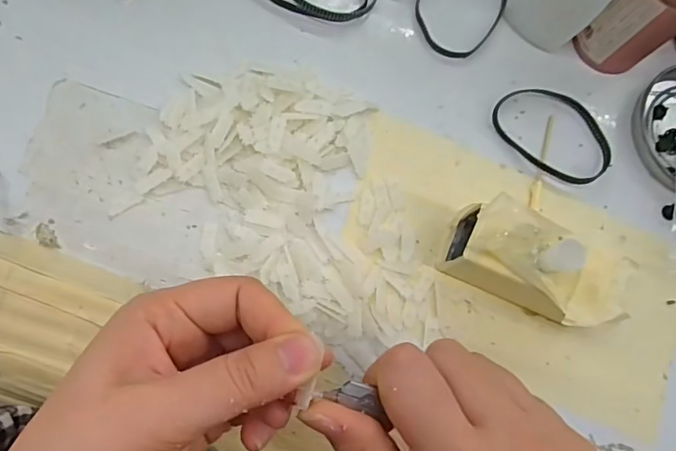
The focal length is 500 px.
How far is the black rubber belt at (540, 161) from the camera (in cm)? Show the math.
Endpoints: (506, 94), (602, 175)
True size ≈ 7.0 cm
Size in the image = √((602 - 506)² + (175 - 94)²) = 126 px
Distance from the camera = focal length × true size / size in the image = 500 × 7.0 / 126 = 27.8 cm
